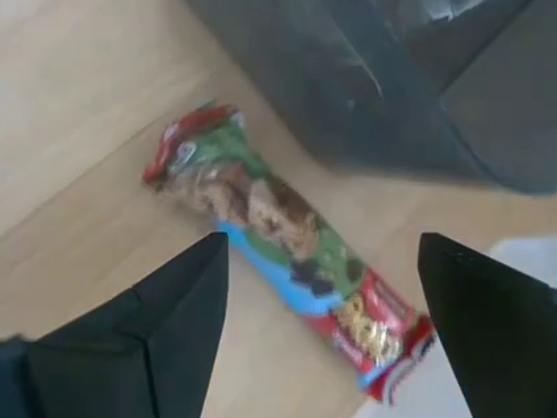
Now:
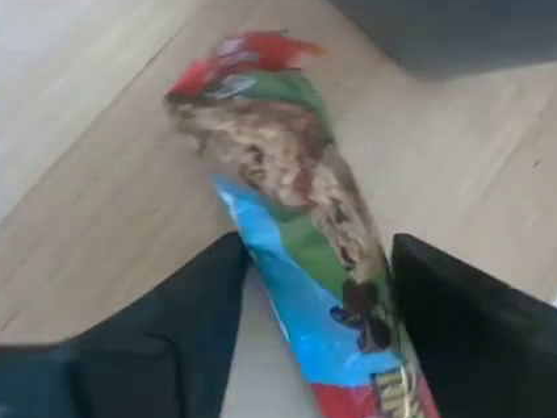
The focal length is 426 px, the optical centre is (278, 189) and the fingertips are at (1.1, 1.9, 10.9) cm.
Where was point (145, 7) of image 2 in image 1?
[139, 98]
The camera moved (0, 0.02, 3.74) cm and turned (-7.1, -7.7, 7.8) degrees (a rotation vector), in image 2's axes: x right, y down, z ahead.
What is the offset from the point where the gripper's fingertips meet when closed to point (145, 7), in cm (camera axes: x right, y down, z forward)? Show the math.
Match in image 1: (139, 98)
Lens distortion: small
Without the rotation = (139, 98) rotated by (7.1, 7.7, -7.8) degrees = (182, 62)
Disparity in y = 62 - 7 = 55 px
Pixels from centre = 62 - 189 = -127 px
Depth = (focal length * move down - pixels from centre * move ahead) / disparity = (426 * 0.02 - (-127) * 3.74) / 55 = (8.52 - (-474.98)) / 55 = 483.5 / 55 = 8.8 cm
Right of the camera = (x - centre x) * depth / focal length = (145 - 278) * 8.8 / 426 = -2.7 cm
Down from the camera = (y - centre y) * depth / focal length = (7 - 189) * 8.8 / 426 = -3.8 cm
From the fingertips = (right, down, depth) - fingertips = (-2.7, -3.8, 8.8) - (1.1, 1.9, 10.9) = (-3.8, -5.7, -2.1) cm
Between the fingers? no
